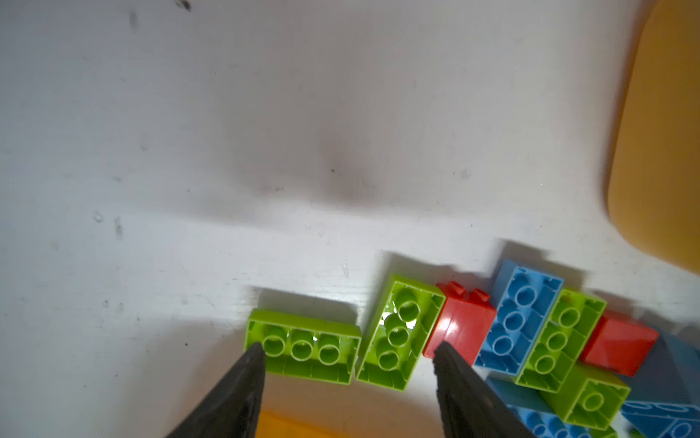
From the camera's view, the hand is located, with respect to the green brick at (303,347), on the right.
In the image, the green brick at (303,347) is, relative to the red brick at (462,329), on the left.
